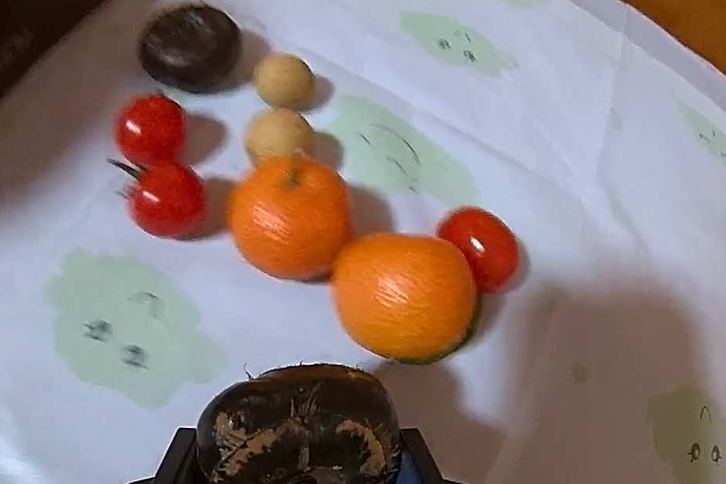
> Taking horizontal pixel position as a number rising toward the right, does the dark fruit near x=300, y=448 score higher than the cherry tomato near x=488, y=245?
no
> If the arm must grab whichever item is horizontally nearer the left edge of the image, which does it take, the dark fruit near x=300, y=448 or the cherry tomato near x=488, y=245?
the dark fruit
